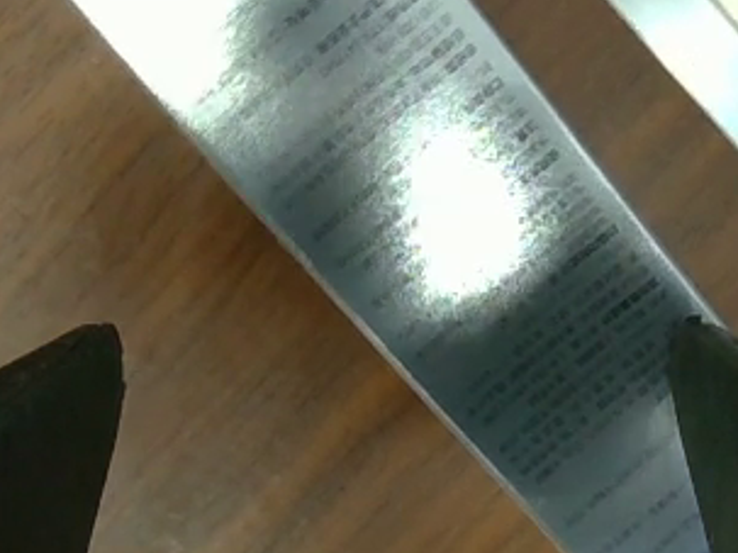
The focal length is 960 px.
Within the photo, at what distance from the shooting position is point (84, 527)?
136 millimetres

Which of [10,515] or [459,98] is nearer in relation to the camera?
[10,515]

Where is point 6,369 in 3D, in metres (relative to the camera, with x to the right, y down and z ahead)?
(-0.046, 0.012, 0.124)

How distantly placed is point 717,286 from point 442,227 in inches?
2.28

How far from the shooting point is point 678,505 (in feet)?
0.611

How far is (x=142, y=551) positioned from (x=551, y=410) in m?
0.085

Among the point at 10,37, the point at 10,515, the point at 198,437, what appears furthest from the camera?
the point at 198,437

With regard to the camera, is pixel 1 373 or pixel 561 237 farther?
pixel 561 237

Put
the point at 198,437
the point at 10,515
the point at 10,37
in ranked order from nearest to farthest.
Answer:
1. the point at 10,515
2. the point at 10,37
3. the point at 198,437

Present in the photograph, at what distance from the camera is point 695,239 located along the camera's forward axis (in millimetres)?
185

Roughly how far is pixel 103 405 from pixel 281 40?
0.069 metres

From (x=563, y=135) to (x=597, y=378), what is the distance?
1.83 inches

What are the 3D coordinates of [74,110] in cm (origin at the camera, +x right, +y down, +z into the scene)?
(-5.2, -2.9, 17.0)

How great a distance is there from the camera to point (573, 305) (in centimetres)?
17.9

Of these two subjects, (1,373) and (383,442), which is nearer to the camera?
(1,373)

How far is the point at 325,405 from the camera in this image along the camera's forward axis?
18.8 cm

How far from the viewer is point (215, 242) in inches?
7.01

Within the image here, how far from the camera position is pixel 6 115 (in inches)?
6.66

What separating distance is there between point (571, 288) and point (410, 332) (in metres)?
0.031

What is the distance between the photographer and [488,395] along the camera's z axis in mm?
183

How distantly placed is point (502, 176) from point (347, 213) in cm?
2.9

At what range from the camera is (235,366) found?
0.185m

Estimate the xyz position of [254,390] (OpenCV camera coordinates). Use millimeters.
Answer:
(-22, 22, 186)
